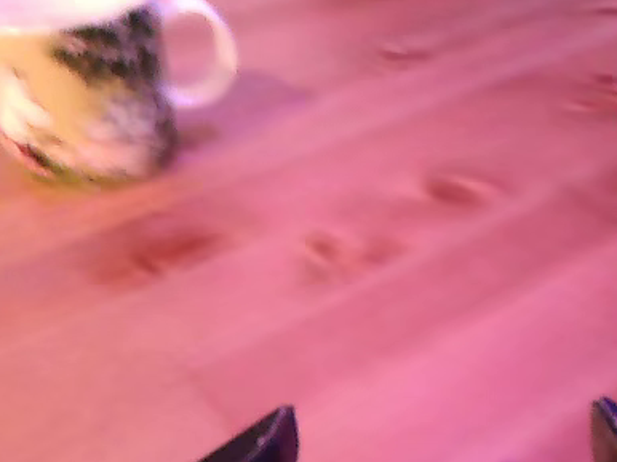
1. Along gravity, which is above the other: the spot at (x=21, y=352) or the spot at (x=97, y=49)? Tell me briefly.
It's the spot at (x=97, y=49).
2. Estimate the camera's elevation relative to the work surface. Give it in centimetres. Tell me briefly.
The camera is at 19.0 cm.
